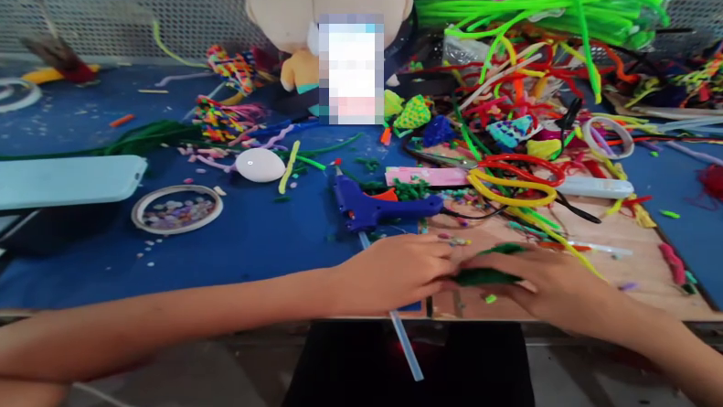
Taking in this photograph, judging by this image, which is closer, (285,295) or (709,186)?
(285,295)

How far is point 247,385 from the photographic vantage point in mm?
961

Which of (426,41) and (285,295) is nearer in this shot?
(285,295)

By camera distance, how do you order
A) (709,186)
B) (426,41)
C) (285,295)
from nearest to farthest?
(285,295) < (709,186) < (426,41)

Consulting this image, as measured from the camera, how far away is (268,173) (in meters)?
0.380

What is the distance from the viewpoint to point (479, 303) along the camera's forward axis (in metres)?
0.252

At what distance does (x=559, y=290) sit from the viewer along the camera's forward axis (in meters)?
0.183

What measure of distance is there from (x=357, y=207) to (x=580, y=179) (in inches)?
10.93

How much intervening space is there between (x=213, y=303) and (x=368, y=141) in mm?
328

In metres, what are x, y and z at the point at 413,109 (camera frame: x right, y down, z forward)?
(0.077, -0.177, 0.423)

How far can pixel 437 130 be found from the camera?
409 millimetres

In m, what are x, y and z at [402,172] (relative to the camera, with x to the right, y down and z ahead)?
(0.054, -0.051, 0.370)

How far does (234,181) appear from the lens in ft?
1.278

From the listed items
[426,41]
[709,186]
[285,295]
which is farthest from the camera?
[426,41]

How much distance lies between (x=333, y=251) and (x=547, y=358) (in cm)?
117.7

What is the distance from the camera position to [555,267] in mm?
190

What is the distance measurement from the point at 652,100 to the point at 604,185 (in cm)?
31.4

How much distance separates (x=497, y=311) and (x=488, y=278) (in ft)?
0.162

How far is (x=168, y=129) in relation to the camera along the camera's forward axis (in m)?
0.471

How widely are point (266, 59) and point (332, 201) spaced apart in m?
0.451

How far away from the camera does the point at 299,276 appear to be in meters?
0.224

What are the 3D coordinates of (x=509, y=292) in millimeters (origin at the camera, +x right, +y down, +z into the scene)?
(123, 98, 224)

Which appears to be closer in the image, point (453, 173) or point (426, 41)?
point (453, 173)
